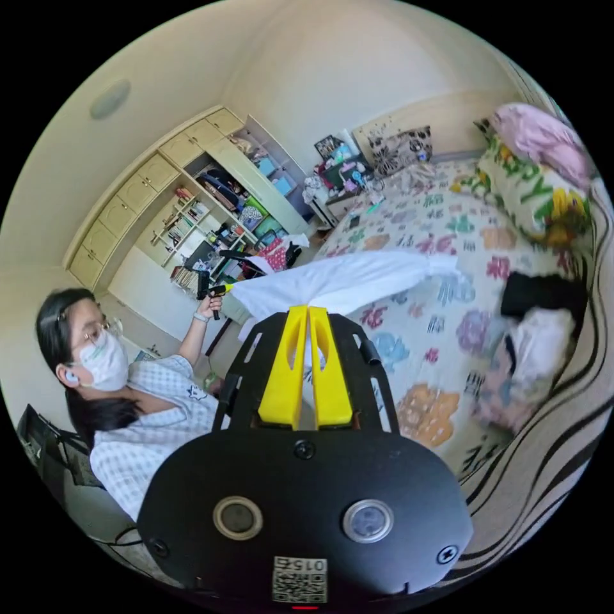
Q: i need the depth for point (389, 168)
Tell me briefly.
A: Approximately 1.24 meters.
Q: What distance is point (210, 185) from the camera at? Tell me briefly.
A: I'd say 1.95 meters.
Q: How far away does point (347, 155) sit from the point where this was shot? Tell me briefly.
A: About 1.49 meters.
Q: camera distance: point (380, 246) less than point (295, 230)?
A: Yes
